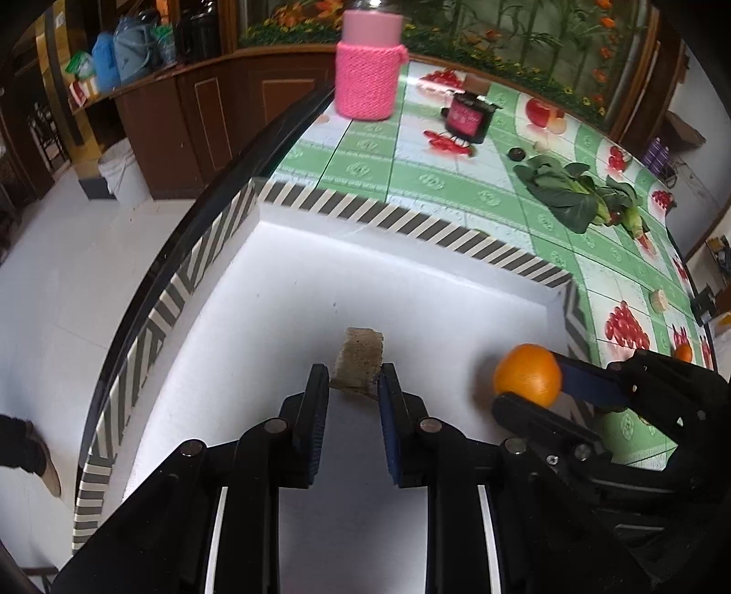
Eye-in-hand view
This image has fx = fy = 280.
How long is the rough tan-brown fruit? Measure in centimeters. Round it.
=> 3
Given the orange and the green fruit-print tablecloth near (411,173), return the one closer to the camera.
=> orange
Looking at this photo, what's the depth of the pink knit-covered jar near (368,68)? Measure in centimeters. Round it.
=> 23
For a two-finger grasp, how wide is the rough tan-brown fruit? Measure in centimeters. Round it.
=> 2
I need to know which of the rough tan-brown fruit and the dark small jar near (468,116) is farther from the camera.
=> dark small jar
